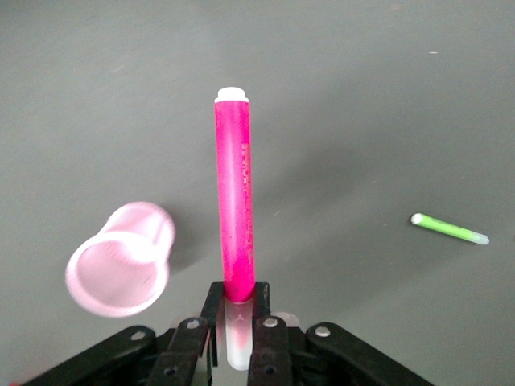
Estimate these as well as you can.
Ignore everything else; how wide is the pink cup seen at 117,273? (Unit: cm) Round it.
about 9 cm
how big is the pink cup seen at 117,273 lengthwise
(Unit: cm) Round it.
about 13 cm
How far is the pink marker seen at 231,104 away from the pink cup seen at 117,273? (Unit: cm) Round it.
about 31 cm
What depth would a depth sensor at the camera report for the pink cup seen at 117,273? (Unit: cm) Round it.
about 36 cm
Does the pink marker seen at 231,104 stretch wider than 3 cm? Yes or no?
no
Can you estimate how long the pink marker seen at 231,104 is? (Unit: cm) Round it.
about 10 cm
